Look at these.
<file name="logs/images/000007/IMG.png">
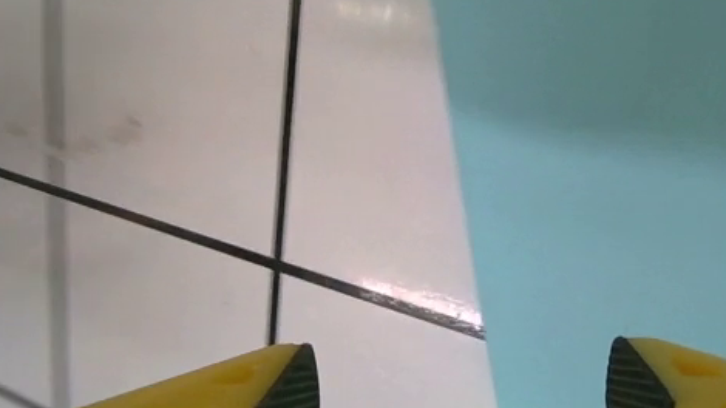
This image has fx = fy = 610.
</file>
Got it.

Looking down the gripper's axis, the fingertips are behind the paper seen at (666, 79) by 6.5 cm.
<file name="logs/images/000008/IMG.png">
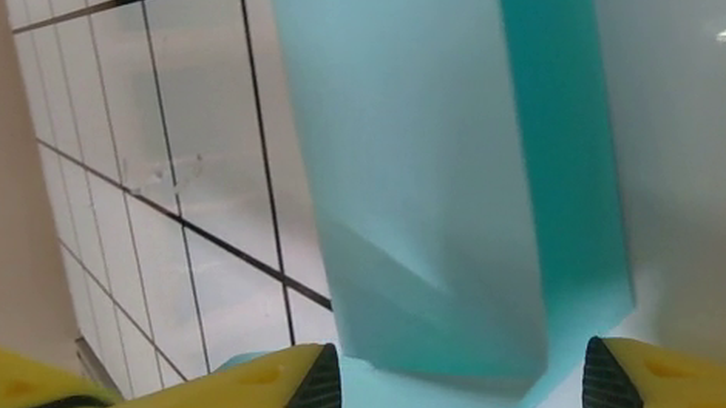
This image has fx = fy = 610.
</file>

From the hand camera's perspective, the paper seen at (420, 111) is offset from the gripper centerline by 2.5 cm up.
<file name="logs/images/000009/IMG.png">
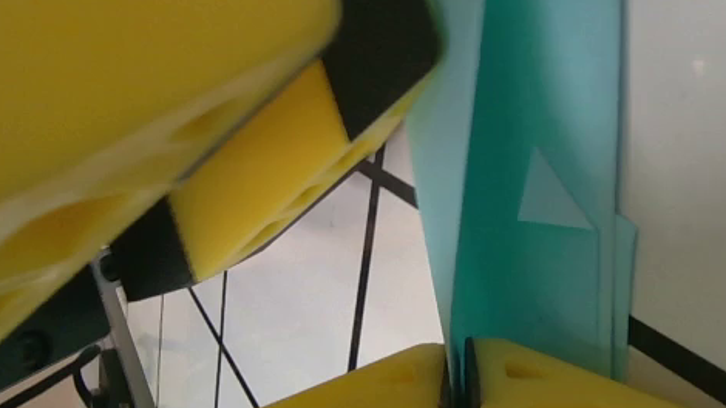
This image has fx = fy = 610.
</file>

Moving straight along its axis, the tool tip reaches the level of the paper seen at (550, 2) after 2.5 cm.
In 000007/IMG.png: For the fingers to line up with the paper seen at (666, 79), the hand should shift 4.8 cm to the right.
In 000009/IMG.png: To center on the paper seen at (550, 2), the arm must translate right.
